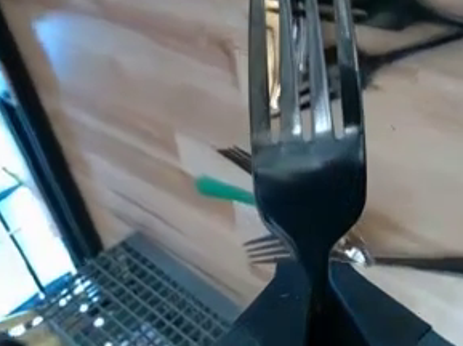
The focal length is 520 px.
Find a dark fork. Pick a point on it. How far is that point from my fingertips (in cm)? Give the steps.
Where the fingertips would meet: pixel (317, 287), depth ≈ 11.0 cm
Dark fork: pixel (308, 165), depth ≈ 9.6 cm
Ahead = object depth - fingertip depth = 9.6 - 11.0 = -1.4 cm
Right of the fingertips ≈ -0.3 cm
Down from the fingertips ≈ -2.5 cm
Straight-line distance = √(ahead² + right² + down²) = √((-1.4)² + (-0.3)² + (-2.5)²) = 2.9 cm
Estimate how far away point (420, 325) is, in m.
0.074
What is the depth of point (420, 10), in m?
0.207
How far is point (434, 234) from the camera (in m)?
0.275
